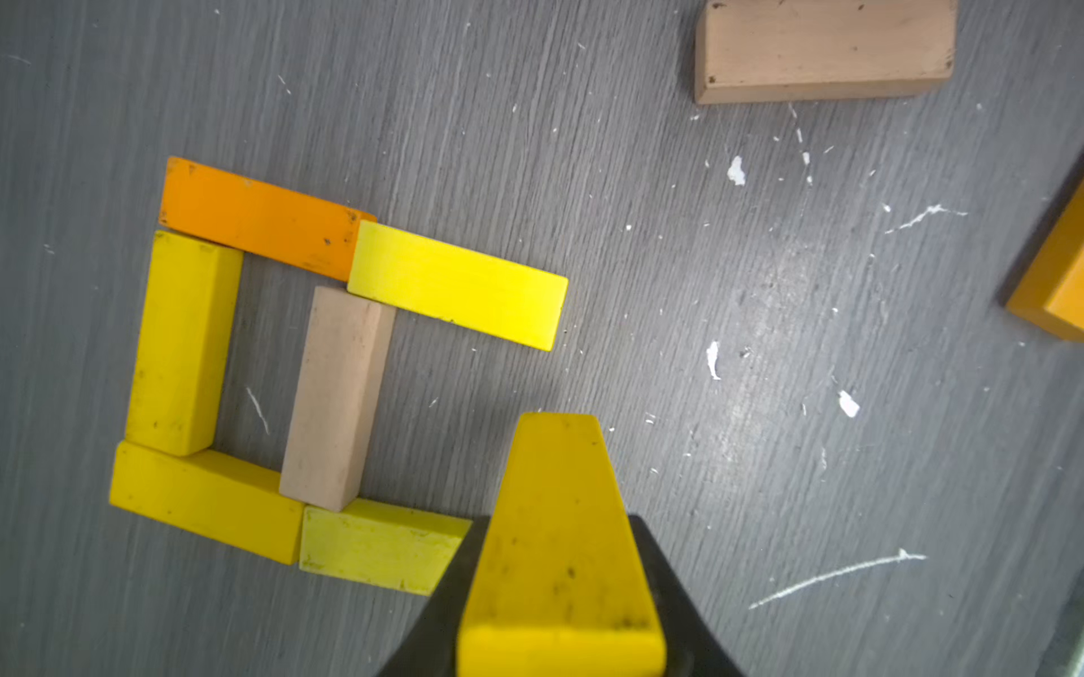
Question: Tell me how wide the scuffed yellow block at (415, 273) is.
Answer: 28 mm

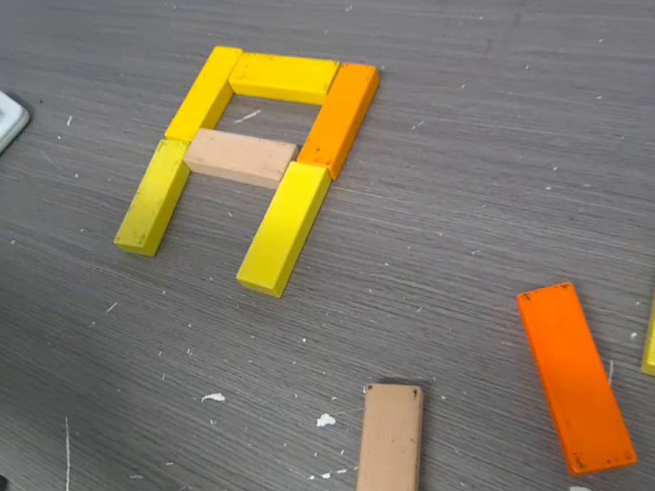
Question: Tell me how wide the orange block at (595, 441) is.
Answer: 30 mm

